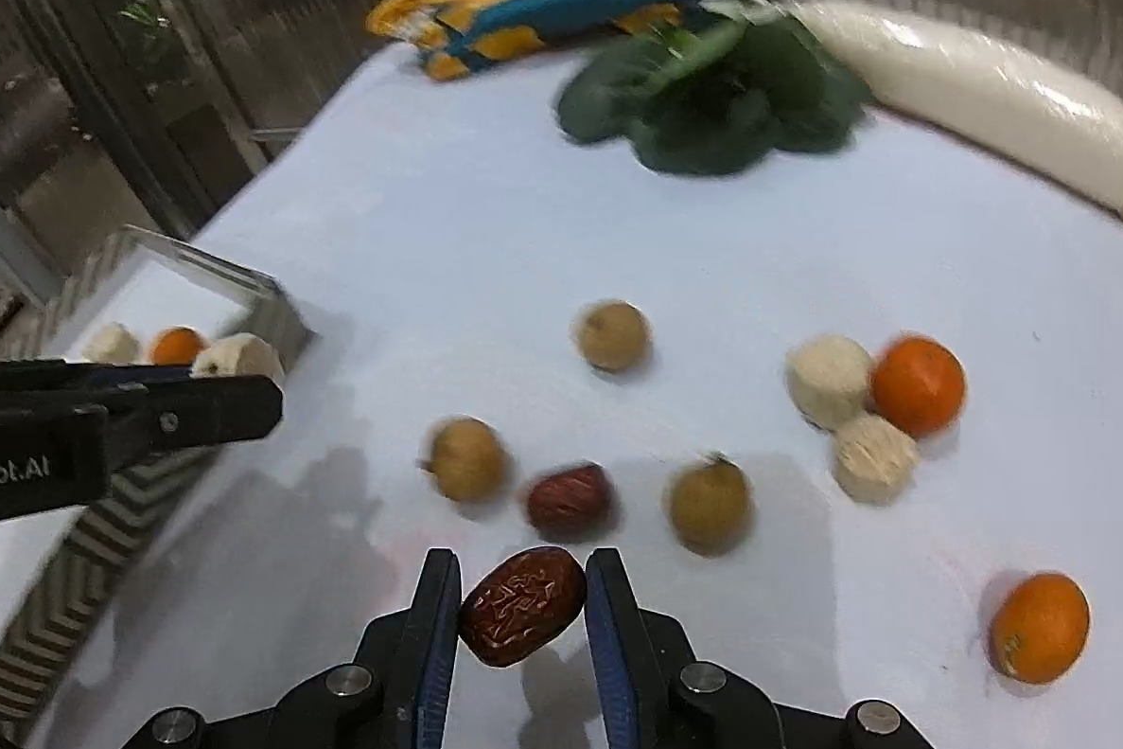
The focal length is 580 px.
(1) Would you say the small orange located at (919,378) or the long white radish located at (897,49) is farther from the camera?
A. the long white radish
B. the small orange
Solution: A.
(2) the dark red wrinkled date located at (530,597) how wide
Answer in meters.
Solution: 0.019 meters
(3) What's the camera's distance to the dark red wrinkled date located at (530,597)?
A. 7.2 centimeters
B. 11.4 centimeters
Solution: B.
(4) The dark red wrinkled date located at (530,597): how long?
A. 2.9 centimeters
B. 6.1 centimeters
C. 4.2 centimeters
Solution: A.
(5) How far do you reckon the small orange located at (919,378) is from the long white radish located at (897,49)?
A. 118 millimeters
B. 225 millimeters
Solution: B.
